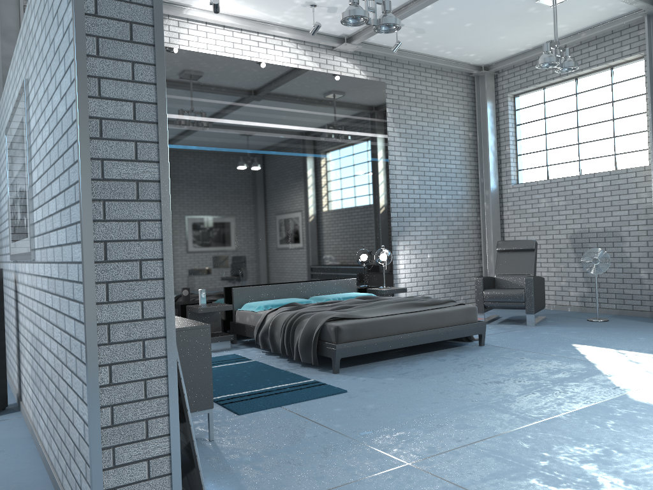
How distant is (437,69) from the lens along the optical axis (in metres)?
9.13

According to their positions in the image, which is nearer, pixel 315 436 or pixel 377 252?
pixel 315 436

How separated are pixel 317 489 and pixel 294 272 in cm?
489

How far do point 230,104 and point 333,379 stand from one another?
383 centimetres

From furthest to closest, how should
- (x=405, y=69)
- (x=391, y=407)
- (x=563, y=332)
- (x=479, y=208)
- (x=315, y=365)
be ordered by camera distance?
(x=479, y=208) → (x=405, y=69) → (x=563, y=332) → (x=315, y=365) → (x=391, y=407)

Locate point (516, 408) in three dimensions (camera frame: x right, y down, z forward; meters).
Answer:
(1.25, 1.07, 3.71)

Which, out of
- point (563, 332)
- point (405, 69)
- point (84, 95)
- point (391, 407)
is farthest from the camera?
point (405, 69)

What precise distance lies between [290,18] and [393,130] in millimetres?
2368

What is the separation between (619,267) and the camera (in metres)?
7.83

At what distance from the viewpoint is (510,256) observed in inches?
314

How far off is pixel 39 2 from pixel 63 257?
129cm

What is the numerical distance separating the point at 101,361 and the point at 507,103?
8.70m

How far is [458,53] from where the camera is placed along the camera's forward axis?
8692mm

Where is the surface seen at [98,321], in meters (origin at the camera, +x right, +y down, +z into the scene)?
(-0.79, 0.27, 1.96)

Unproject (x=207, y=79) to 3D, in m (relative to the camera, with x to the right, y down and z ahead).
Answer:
(-1.43, -1.99, 6.81)

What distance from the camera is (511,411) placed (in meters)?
3.65

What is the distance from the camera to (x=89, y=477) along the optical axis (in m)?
2.00

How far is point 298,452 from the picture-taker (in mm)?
3072

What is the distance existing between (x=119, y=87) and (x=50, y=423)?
178cm

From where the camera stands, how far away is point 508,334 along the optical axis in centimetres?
665

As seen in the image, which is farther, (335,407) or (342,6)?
(342,6)

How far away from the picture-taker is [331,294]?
7.54m
